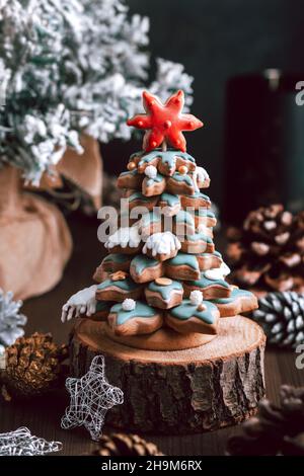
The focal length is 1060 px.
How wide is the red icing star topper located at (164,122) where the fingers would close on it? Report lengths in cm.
Close to 6 cm.
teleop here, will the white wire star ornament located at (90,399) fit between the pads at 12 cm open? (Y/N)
Y
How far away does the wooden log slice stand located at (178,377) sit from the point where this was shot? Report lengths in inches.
It's roughly 34 in from the lens.
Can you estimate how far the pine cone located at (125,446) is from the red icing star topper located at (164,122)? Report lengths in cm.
28 cm
